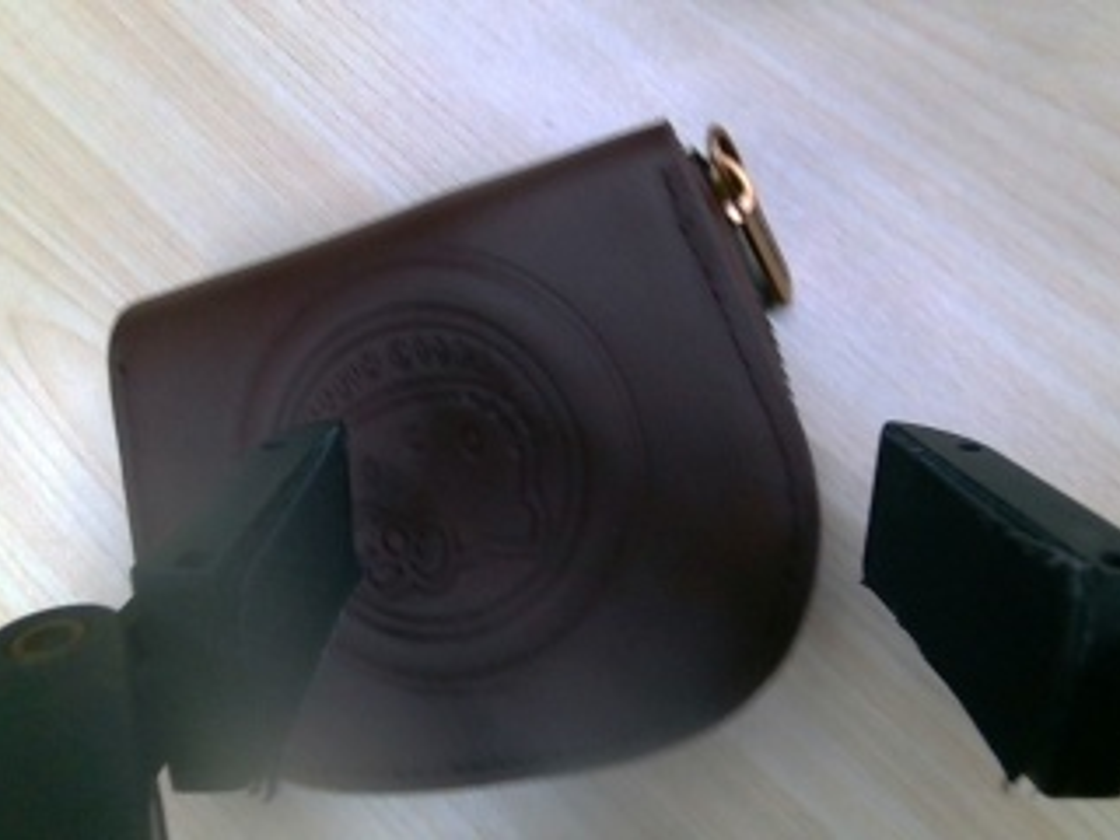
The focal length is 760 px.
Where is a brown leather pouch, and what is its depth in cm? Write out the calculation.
Location: (523, 334)
Endpoints: (394, 218), (581, 764)
Span in the image = √((581 - 394)² + (764 - 218)²) = 577 px
True span ≈ 8.3 cm
Depth = focal length · true span / span in the image = 760 · 8.3 / 577 = 10.9 cm
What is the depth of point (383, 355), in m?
0.109
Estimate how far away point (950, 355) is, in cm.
12.4
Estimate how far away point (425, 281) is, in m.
0.107
